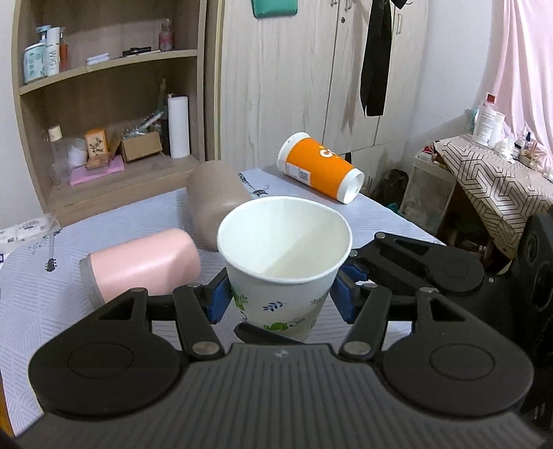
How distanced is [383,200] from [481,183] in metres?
0.736

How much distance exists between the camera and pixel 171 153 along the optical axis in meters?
0.700

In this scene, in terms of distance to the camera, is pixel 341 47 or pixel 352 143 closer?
pixel 341 47

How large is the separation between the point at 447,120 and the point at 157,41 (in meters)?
1.366

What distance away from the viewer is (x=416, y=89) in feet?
3.718

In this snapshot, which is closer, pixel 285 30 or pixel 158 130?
pixel 285 30

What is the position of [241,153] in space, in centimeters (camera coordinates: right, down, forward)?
(-10.4, -16.6, 69.2)

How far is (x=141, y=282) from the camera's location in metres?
0.198

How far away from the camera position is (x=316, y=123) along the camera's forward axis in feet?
2.628

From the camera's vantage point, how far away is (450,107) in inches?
41.23

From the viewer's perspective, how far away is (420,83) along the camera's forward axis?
44.28 inches

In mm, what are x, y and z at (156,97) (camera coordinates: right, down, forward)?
(-418, -395, 742)

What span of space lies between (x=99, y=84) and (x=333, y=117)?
80.0cm

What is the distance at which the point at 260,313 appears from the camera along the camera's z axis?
118mm

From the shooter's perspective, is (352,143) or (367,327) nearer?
(367,327)

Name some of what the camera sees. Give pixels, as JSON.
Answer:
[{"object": "tabletop", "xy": [31, 311]}]

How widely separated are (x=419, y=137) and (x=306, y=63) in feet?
3.049

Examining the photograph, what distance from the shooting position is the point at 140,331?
0.060 metres
